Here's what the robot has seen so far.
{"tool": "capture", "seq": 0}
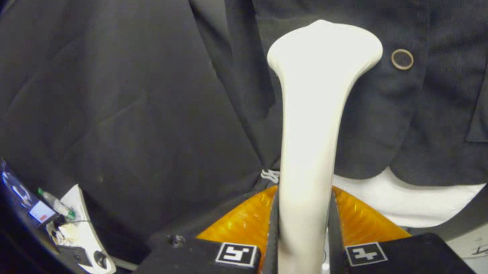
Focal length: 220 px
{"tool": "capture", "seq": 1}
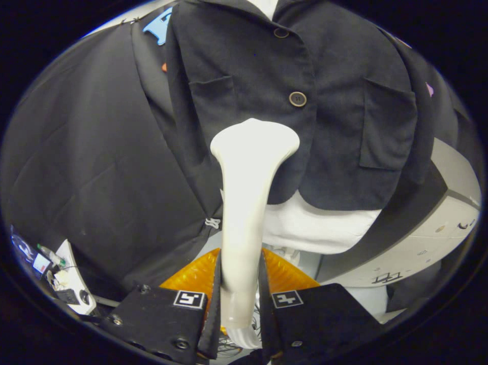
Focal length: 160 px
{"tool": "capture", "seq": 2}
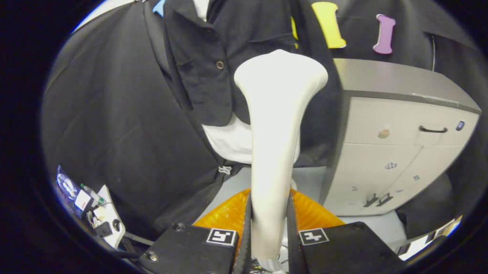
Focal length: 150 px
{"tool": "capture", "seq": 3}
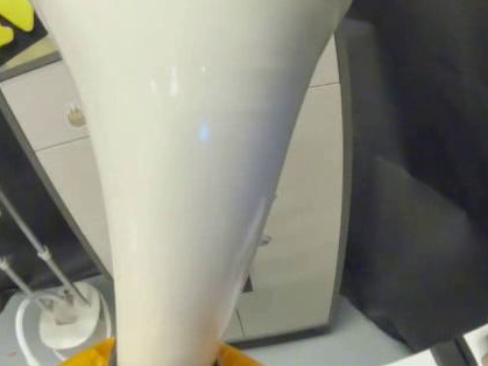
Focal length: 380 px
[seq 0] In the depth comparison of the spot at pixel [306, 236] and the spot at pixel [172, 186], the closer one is the spot at pixel [306, 236].
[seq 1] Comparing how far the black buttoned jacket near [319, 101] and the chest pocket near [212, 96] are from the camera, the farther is the chest pocket.
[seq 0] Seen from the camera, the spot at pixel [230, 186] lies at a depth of 55.0 inches.
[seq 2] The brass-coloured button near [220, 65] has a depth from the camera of 13.3 inches.
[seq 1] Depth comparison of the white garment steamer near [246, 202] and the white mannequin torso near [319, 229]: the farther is the white mannequin torso.
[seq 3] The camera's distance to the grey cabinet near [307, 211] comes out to 27.5 inches.
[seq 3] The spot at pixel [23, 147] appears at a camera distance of 20.8 inches.
